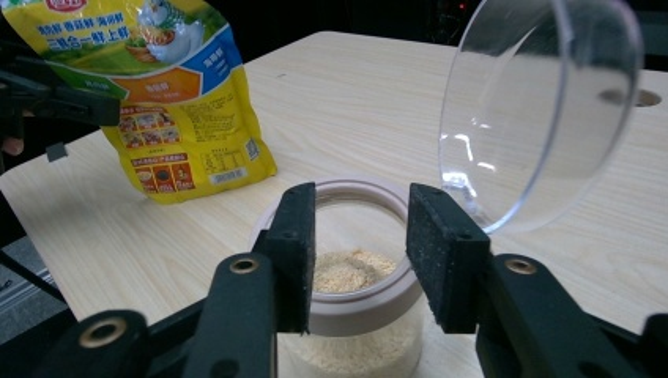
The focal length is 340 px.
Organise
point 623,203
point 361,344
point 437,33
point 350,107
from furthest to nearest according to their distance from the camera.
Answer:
point 437,33 > point 350,107 > point 623,203 > point 361,344

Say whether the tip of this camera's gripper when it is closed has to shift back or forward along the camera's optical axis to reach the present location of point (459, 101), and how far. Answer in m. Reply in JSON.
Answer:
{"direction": "forward", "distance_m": 0.031}

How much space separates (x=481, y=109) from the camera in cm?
14.0

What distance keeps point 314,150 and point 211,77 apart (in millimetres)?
137

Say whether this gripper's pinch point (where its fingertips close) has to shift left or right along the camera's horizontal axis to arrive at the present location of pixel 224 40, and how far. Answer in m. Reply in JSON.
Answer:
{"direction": "left", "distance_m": 0.091}

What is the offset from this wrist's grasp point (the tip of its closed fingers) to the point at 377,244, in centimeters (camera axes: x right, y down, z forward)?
(2.5, 3.6, 14.9)

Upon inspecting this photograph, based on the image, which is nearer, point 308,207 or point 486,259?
point 486,259

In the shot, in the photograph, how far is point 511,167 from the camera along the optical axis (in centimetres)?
12.7

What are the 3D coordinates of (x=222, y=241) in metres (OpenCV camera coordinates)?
(-0.091, 0.044, 0.282)

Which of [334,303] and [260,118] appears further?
[260,118]

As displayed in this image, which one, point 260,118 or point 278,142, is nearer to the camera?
point 278,142

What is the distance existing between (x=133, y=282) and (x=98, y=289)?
26mm

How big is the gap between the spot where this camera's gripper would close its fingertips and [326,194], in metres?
0.07

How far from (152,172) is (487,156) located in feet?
0.94

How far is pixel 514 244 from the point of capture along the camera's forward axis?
0.808 feet

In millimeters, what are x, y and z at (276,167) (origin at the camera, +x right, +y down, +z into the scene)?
(-57, -21, 343)

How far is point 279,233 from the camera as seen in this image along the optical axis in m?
0.08

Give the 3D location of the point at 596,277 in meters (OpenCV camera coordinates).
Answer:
(0.169, 0.058, 0.219)

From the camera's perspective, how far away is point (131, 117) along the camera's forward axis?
288 millimetres

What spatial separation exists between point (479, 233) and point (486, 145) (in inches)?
2.83

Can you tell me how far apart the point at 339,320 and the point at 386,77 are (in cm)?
43.5

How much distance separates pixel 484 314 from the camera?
73mm

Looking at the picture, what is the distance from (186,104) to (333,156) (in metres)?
0.15

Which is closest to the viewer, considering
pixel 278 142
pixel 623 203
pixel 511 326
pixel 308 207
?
pixel 511 326

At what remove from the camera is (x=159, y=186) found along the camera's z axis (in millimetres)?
317

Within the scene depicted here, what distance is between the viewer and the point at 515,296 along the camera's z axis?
2.45 inches

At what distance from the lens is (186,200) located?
330 mm
